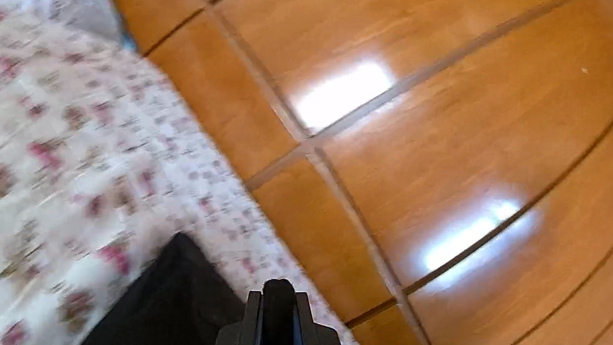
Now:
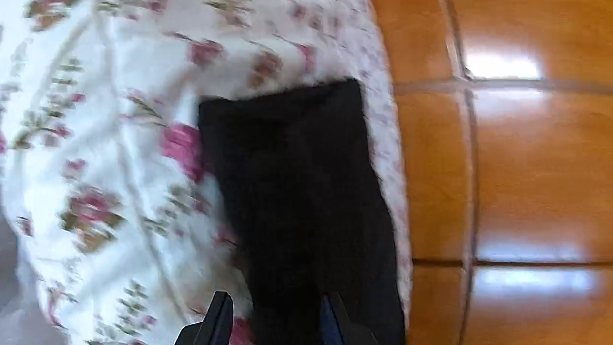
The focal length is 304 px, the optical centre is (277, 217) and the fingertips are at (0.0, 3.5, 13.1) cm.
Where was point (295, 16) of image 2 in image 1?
[94, 212]
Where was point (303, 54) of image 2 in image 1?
[112, 257]
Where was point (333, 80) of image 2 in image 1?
[160, 249]
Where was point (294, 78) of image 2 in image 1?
[115, 288]
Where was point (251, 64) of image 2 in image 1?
[59, 320]
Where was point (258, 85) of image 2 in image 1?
[81, 327]
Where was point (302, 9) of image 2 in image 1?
[98, 198]
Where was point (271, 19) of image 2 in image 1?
[68, 237]
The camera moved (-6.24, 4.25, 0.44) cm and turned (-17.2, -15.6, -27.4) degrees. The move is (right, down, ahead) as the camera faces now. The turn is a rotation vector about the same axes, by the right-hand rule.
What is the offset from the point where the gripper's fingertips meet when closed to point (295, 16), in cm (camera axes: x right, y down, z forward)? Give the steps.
In image 1: (94, 212)
Lens distortion: too large to triangulate
Depth ≈ 18.9 cm
Right of the camera ≈ 1.4 cm
Down from the camera ≈ -14.9 cm
Offset = (right, down, depth) − fingertips = (1.4, -14.9, 18.9) − (0.0, 3.5, 13.1) = (1.4, -18.4, 5.8) cm
Would the fingertips close on that exact spot? no
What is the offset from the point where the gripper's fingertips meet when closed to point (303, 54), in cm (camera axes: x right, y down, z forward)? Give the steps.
In image 1: (112, 257)
Lens distortion: too large to triangulate
Depth ≈ 18.3 cm
Right of the camera ≈ 1.8 cm
Down from the camera ≈ -11.0 cm
Offset = (right, down, depth) − fingertips = (1.8, -11.0, 18.3) − (0.0, 3.5, 13.1) = (1.8, -14.5, 5.2) cm
Would the fingertips close on that exact spot? no
